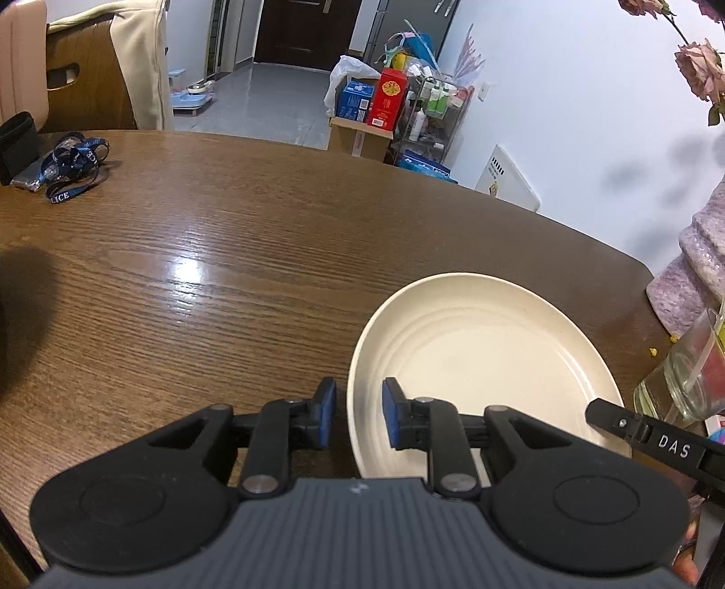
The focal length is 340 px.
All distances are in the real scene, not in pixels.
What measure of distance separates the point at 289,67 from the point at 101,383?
4.736 metres

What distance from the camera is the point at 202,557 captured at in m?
0.036

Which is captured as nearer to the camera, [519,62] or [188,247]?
[188,247]

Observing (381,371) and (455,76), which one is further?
(455,76)

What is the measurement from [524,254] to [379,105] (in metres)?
1.423

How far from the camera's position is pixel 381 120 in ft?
4.869

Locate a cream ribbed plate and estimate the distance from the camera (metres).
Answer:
(489, 358), 0.207 metres

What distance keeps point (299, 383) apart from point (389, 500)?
0.129 meters

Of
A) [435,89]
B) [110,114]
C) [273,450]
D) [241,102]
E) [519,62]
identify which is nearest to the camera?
[273,450]

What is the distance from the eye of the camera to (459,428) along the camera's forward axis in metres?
0.084

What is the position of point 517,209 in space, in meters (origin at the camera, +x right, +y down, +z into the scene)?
(0.200, -0.119, 0.393)

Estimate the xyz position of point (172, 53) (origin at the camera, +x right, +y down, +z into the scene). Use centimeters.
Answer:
(-145.4, -190.5, 175.6)

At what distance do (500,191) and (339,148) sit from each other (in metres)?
0.926

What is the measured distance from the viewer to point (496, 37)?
1.181 metres

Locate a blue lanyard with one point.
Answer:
[72, 163]

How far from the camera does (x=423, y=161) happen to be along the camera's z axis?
5.440ft

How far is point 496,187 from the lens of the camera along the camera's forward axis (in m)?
1.107

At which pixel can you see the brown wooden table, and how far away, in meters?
(203, 272), 0.209 meters

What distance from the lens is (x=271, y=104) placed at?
2.488m

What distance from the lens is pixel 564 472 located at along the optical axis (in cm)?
5.6
